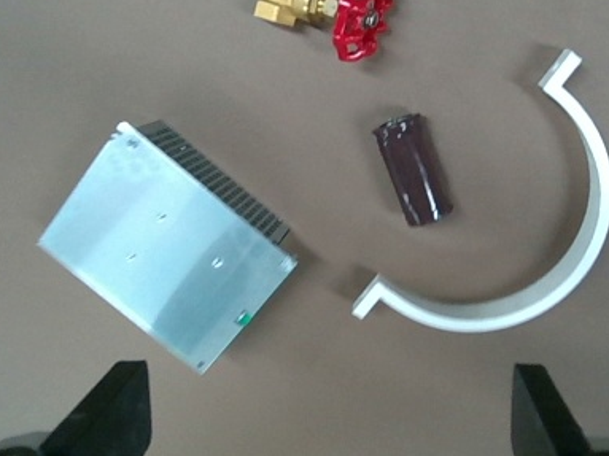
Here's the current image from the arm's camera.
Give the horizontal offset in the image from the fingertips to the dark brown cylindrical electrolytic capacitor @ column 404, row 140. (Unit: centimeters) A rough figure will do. Approximately 3 centimeters to the right.
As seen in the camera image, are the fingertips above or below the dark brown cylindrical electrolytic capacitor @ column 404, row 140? In the camera image, the fingertips are below the dark brown cylindrical electrolytic capacitor @ column 404, row 140.
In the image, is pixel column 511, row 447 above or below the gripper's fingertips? In the image, pixel column 511, row 447 is below the gripper's fingertips.
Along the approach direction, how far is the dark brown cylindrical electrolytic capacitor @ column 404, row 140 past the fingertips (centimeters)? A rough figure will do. Estimated 20 centimeters.
